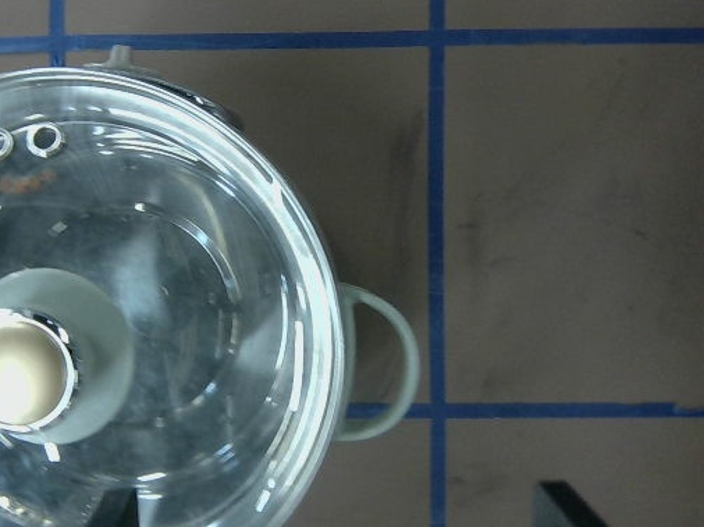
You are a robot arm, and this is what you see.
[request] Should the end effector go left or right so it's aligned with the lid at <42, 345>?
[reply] left
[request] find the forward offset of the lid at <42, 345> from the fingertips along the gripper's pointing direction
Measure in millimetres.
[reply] approximately 80 mm
